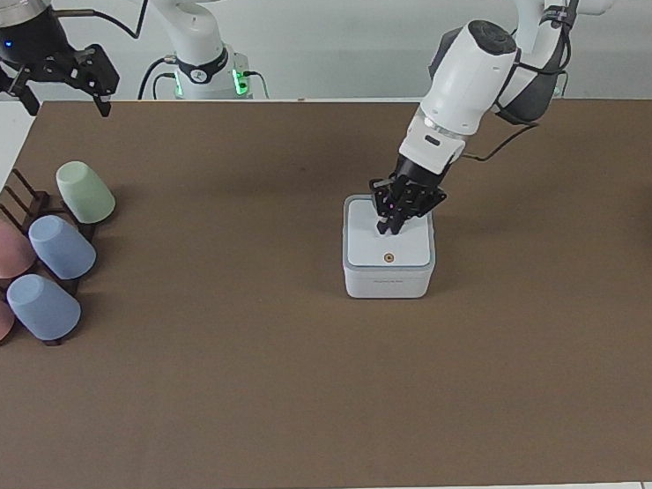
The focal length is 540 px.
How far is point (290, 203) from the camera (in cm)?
107.2
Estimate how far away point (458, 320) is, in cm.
93.1
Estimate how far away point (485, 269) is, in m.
0.991
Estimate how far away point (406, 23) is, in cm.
183.5
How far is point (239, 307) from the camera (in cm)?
94.1
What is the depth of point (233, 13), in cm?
177.0
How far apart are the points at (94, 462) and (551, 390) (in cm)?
70.0
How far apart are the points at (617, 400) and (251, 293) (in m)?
0.628
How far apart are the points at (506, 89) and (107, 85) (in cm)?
52.4
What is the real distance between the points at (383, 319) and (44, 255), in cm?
57.2
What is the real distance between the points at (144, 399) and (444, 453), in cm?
46.8
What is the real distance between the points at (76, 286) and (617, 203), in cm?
102.1
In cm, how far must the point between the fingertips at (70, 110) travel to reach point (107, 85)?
9.1
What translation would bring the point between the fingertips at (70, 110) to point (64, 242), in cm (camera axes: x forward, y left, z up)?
17.3, 10.7, -18.8
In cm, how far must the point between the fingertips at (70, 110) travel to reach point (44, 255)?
30.3
